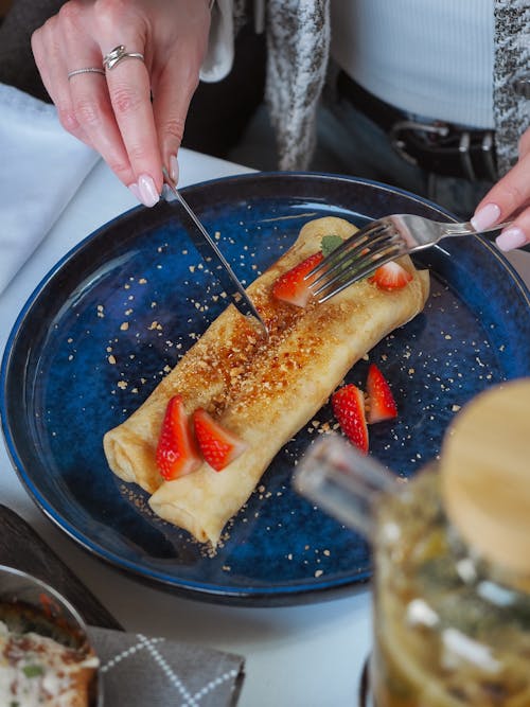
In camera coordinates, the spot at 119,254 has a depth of 61.3 centimetres.
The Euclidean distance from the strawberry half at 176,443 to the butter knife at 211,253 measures 10.8 centimetres.
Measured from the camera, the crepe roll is 56.2 centimetres away.
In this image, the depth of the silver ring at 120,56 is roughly 57.0 centimetres.
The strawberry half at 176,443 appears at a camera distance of 52.7 centimetres.
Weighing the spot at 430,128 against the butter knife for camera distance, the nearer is the butter knife.
